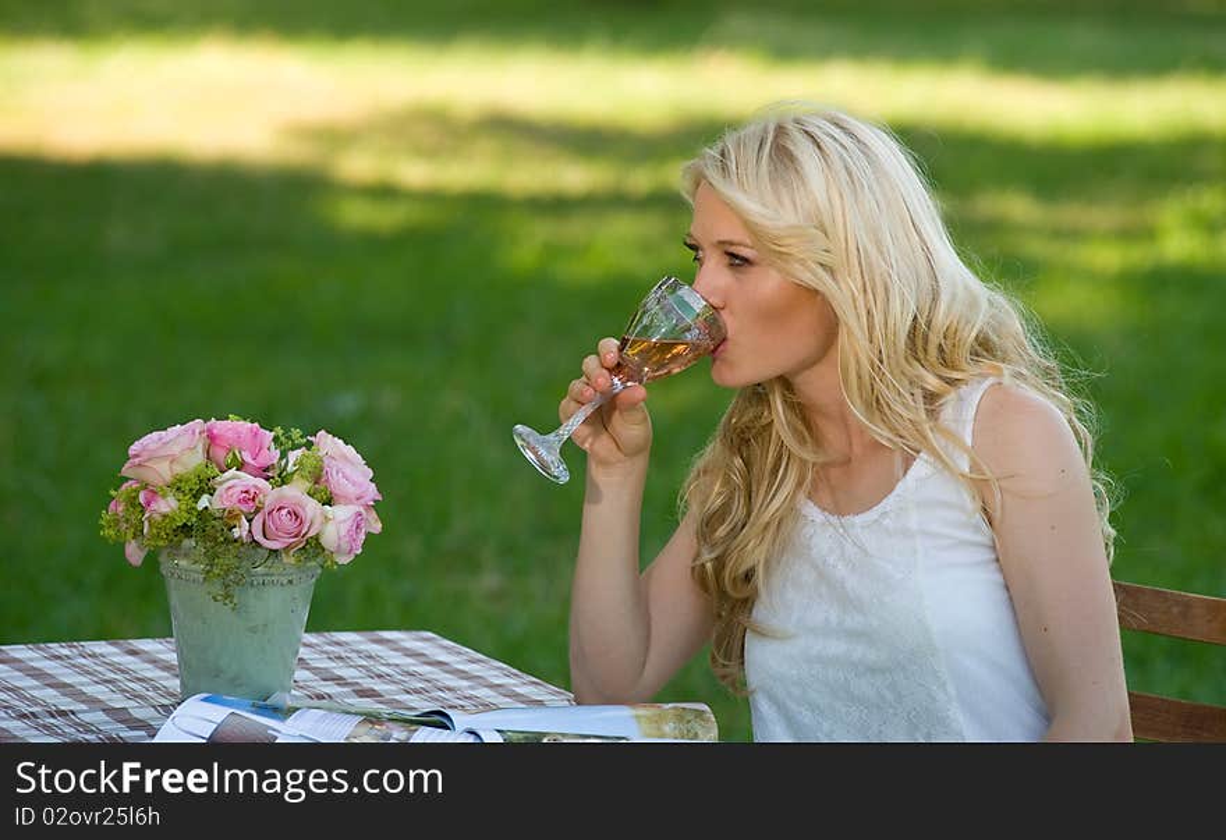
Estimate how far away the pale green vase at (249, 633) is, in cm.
526.2
